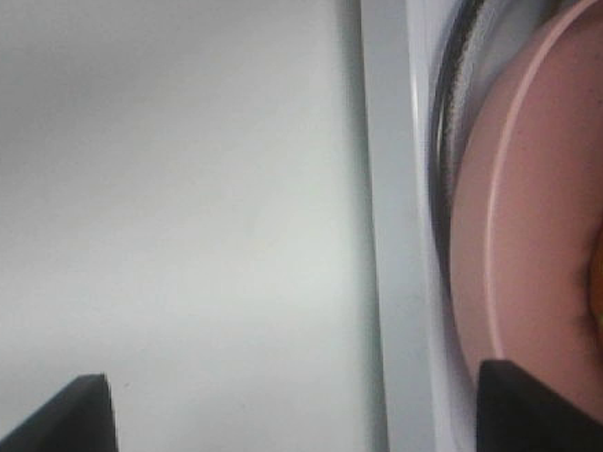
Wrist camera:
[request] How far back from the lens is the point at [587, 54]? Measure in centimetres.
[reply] It's about 28.1 centimetres away.
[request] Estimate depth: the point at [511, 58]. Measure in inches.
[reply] That's 10.4 inches.
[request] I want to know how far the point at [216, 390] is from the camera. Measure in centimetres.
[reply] It's roughly 25.5 centimetres from the lens.
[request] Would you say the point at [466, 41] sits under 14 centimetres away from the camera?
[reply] Nope.
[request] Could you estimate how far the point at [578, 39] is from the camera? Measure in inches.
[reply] It's about 10.9 inches away.
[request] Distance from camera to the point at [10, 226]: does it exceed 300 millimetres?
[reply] Nope.
